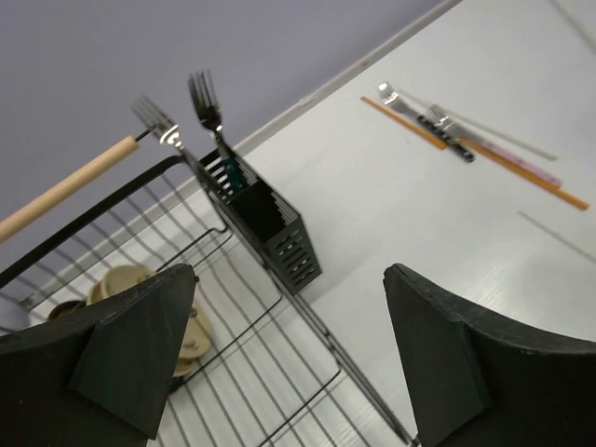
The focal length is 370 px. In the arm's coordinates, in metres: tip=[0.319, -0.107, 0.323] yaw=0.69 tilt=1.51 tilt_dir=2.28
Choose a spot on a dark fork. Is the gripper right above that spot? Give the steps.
Dark fork: pixel (201, 88)
Where the gripper would land: (370, 401)
Gap right in the picture ≈ -0.125 m
Gap up in the picture ≈ 0.278 m
Picture right, in the arm's axes = (cos(yaw), sin(yaw)) = (cos(0.69), sin(0.69)) = (0.771, 0.637)
Picture up, in the arm's axes = (-sin(yaw), cos(yaw)) = (-0.637, 0.771)
Move = gap right × picture right + gap up × picture up = -0.125 × (0.771, 0.637) + 0.278 × (-0.637, 0.771) = (-0.273, 0.135) m
Goal = tip + move = (0.319, -0.107) + (-0.273, 0.135) = (0.046, 0.028) m
Length of the move = √((-0.273)² + 0.135²) = 0.305 m
Lined up (within 0.02 m)? 0.305 ≥ 0.02, so no
